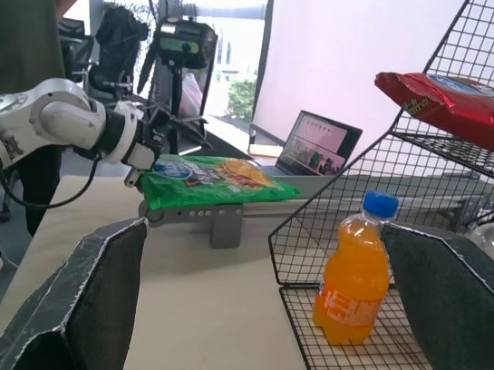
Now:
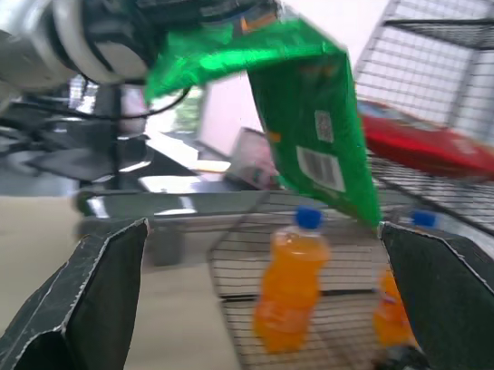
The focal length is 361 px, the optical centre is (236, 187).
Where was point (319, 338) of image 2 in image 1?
[386, 333]
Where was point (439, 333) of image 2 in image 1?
on the gripper
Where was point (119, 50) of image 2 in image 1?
moved
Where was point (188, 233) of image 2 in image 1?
[248, 217]
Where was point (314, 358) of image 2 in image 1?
[379, 353]
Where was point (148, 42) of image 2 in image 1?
moved
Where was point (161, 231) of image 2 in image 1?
[222, 215]
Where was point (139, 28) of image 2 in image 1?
moved
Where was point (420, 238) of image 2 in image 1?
on the gripper
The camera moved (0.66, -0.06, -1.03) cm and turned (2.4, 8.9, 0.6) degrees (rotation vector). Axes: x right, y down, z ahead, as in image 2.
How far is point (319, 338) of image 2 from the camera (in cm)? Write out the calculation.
Same point in image 1: (386, 333)
Lens distortion: small
Corrected for the turn = (386, 333) rotated by (-2.4, -8.9, -0.6) degrees = (327, 342)
Parallax in x = 327 - 319 = 8 px, too small to triangulate
Depth ~ 41.2 cm
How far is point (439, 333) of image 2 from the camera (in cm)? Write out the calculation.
Same point in image 1: it moves with the camera, so can't triangulate
Depth ~ 7.7 cm
